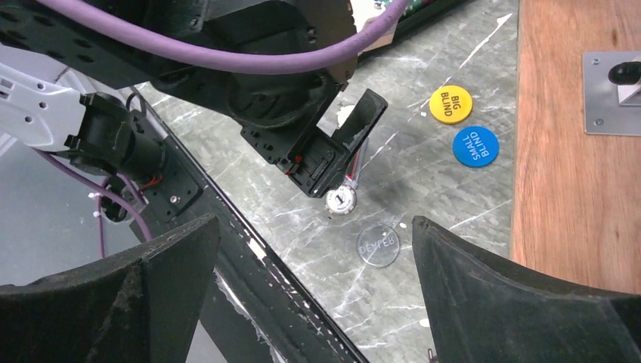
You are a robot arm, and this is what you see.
Is the wooden board at x=577, y=169 on the gripper's right or left side? Answer in JSON.
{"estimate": "right"}
left or right of the gripper, the yellow disc at x=450, y=101? Answer in JSON.
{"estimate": "right"}
How much further along its pointing direction must the tool tip go to reach the level of the yellow disc at x=450, y=101, in centimetres? Answer in JSON.
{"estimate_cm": 25.3}
How far past the fingertips, in the pointing direction, is the wooden board at x=577, y=169, in centimetres? Answer in JSON.
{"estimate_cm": 14.7}
